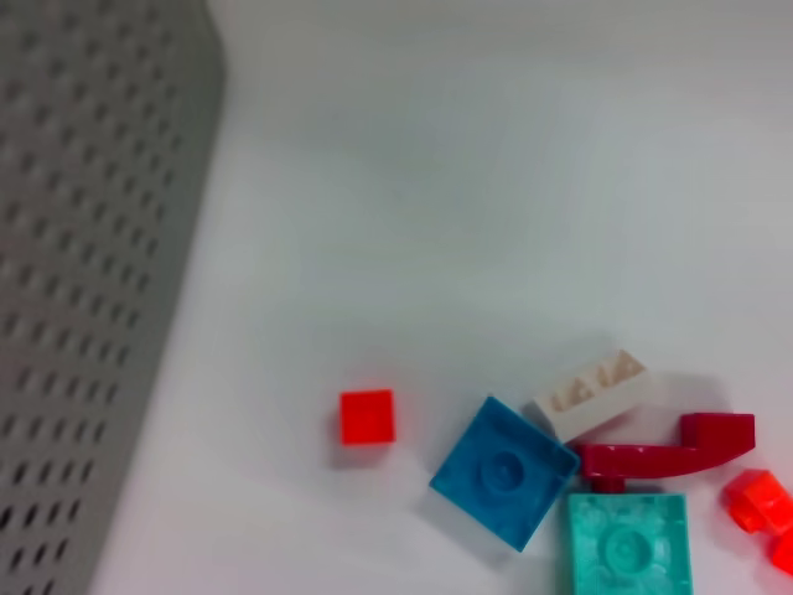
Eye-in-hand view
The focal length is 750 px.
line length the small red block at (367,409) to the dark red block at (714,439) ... 10 cm.
